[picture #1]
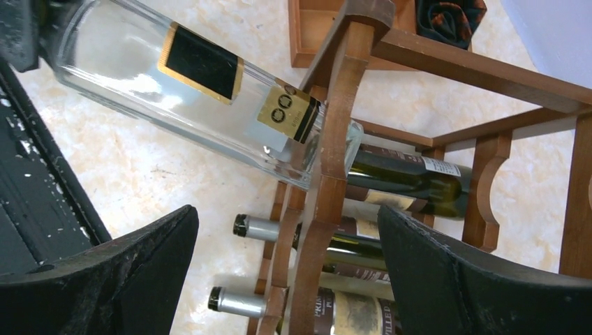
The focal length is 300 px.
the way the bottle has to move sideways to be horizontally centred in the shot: right.
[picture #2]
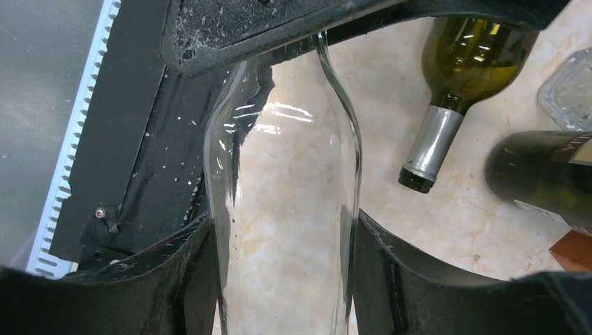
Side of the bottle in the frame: right.
